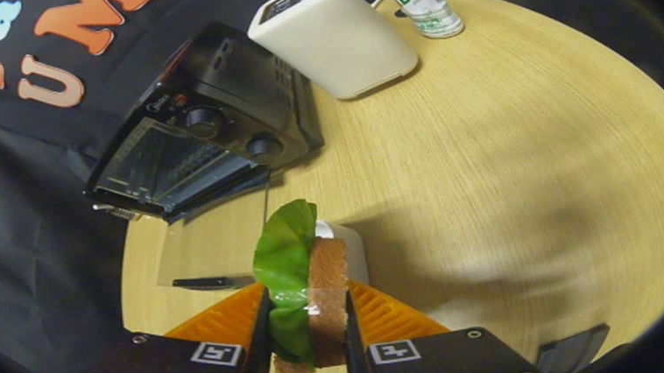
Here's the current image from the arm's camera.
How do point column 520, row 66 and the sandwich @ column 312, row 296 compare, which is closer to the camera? I'd say the sandwich @ column 312, row 296.
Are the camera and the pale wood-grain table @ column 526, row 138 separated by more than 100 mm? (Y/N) Y
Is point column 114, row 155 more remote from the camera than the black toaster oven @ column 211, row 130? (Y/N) Y
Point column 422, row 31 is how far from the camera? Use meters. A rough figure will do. Depth: 0.30 m.
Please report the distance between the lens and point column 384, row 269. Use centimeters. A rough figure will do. About 23 cm.
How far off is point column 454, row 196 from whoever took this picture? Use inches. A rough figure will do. Around 9 in.
